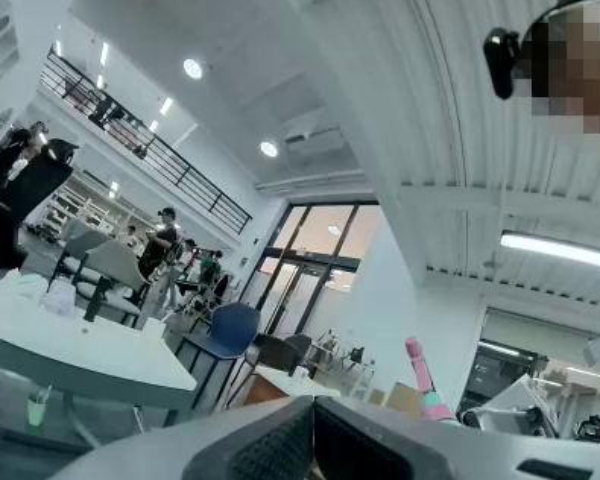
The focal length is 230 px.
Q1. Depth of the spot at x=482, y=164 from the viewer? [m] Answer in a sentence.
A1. The spot at x=482, y=164 lies at roughly 1.62 m from the camera.

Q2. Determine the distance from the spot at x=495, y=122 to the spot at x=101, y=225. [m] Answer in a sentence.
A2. A string stretched from the spot at x=495, y=122 to the spot at x=101, y=225 would measure 7.78 m.

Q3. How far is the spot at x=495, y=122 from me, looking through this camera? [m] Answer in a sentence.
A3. The camera is separated from the spot at x=495, y=122 by 1.27 m.

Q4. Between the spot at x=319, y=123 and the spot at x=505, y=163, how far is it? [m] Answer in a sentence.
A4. The estimated distance from the spot at x=319, y=123 to the spot at x=505, y=163 is 4.57 m.

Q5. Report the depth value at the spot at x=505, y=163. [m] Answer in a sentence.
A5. The z-distance from the camera to the spot at x=505, y=163 is 1.40 m.

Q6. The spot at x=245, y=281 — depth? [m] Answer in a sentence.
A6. From the viewpoint of this photo, the spot at x=245, y=281 is 6.54 m away.

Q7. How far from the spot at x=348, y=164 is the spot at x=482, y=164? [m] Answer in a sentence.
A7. The distance of the spot at x=482, y=164 from the spot at x=348, y=164 is about 4.54 m.

